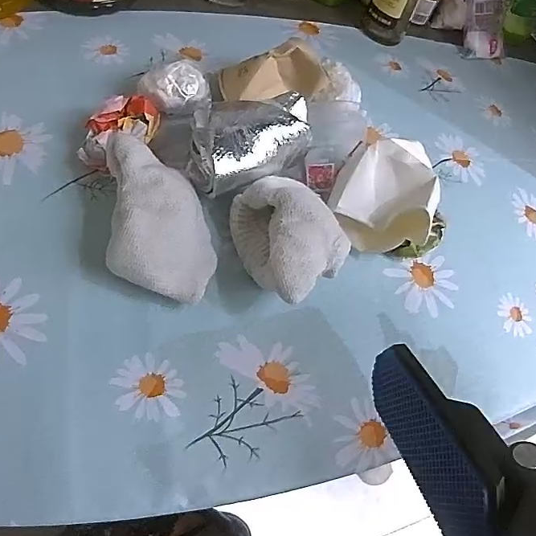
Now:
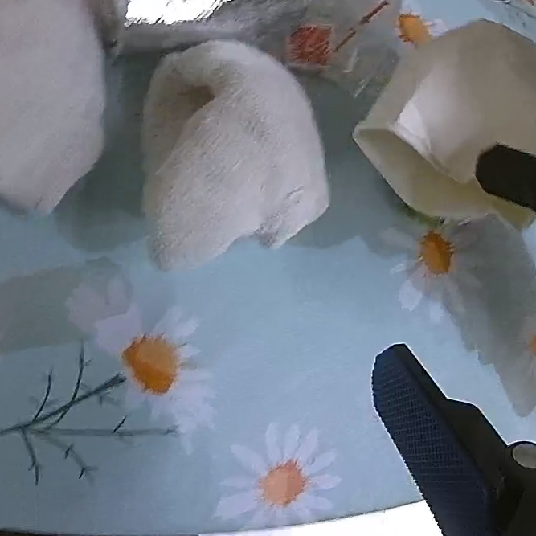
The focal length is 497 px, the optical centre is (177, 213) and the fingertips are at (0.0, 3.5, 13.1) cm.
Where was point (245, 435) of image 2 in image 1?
[340, 408]
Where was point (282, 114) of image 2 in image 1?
[315, 209]
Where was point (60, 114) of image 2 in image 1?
[195, 241]
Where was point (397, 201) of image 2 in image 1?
[360, 250]
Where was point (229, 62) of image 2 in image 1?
[279, 188]
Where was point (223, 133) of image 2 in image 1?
[294, 225]
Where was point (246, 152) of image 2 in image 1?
[309, 230]
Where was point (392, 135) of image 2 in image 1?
[342, 215]
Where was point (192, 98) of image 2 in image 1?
[264, 212]
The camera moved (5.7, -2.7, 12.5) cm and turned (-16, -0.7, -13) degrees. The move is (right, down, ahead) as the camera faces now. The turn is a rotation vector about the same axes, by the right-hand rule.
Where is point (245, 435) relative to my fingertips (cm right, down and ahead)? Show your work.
Match in image 1: (340, 408)
Lens distortion: too large to triangulate
Estimated depth ≈ 18.1 cm
Right of the camera ≈ 2.7 cm
Down from the camera ≈ 8.8 cm
Offset = (right, down, depth) - fingertips = (2.7, 8.8, 18.1) - (0.0, 3.5, 13.1) = (2.7, 5.3, 5.0) cm
Would the fingertips close on that exact spot? no
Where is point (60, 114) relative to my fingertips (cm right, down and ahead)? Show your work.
Match in image 1: (195, 241)
Lens distortion: small
Without the rotation = (195, 241) rotated by (16, 0.7, 13) degrees = (211, 106)
Parallax in x = 211 - 60 = 151 px
Pixels from centre = 211 - 177 = 34 px
Depth = (focal length * move right - pixels from centre * move ahead) / parallax = (497 * 5.7 - 34 * 12.5) / 151 = (2832.9 - 425) / 151 = 2407.9 / 151 = 15.9 cm
Right of the camera ≈ -3.9 cm
Down from the camera ≈ -3.3 cm
Offset = (right, down, depth) - fingertips = (-3.9, -3.3, 15.9) - (0.0, 3.5, 13.1) = (-3.9, -6.8, 2.8) cm
Would the fingertips close on that exact spot? no
